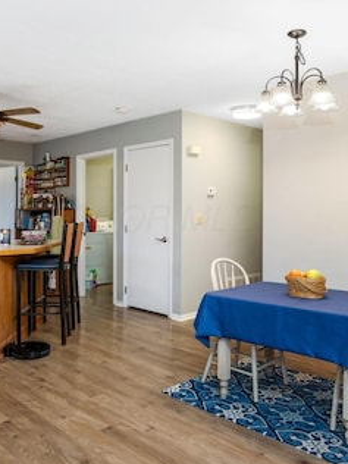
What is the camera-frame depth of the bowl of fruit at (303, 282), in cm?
268.6
